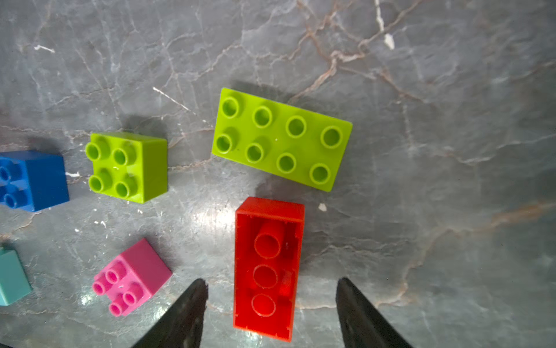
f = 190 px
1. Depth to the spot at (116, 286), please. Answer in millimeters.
123 mm.
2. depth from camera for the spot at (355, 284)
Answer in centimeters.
11.2 cm.
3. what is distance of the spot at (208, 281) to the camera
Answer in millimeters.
132 mm.
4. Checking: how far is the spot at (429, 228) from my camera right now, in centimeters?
9.8 cm.
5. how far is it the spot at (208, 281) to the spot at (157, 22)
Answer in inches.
5.8 in.
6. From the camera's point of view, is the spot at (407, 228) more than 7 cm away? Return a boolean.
True
